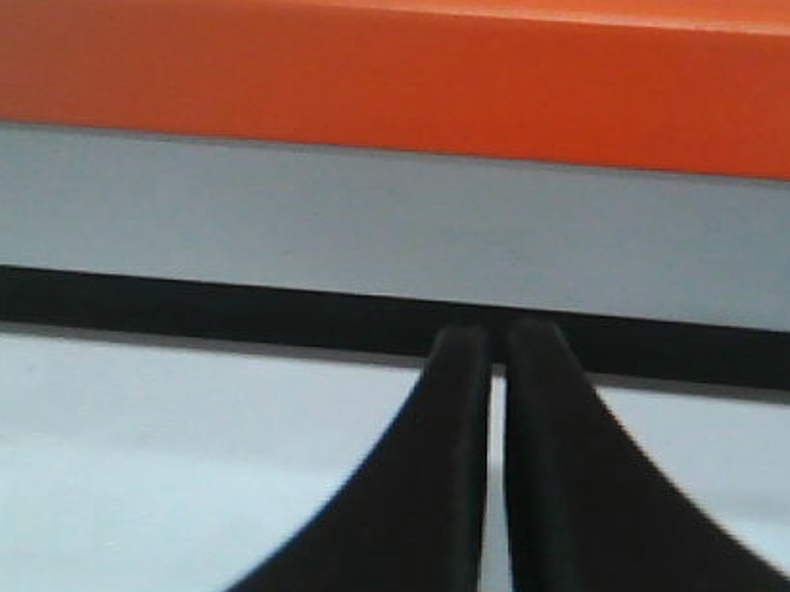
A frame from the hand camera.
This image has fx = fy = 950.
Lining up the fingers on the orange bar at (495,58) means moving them 1 millimetre right and 31 millimetres up.
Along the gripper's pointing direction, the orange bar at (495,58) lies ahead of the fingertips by 48 millimetres.
